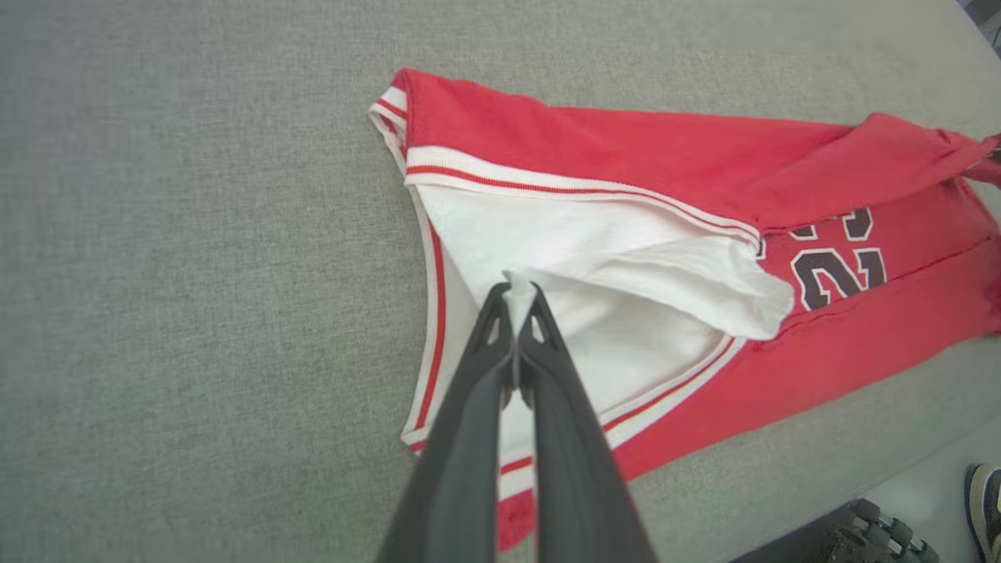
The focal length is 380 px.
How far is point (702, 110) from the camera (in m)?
0.233
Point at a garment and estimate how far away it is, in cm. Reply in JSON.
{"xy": [735, 243], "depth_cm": 18.9}
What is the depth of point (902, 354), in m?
0.227
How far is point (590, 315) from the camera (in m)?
0.168
